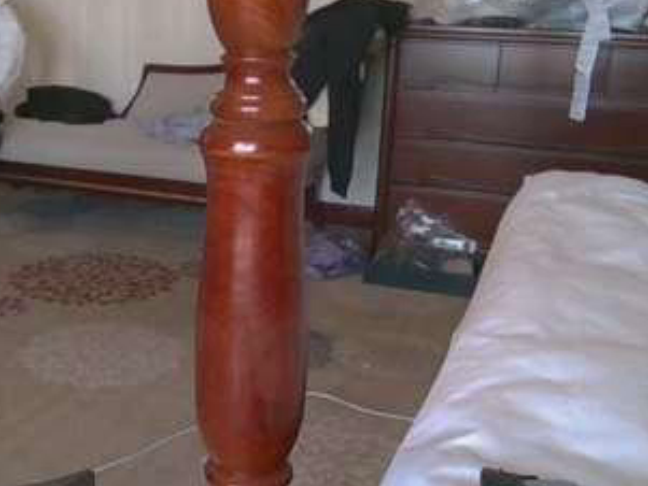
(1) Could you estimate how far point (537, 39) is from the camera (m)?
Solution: roughly 3.04 m
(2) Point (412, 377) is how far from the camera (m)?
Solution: roughly 2.28 m
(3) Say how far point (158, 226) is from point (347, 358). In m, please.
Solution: roughly 1.50 m
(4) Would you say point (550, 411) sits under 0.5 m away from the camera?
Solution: no
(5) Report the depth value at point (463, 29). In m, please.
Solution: roughly 3.11 m
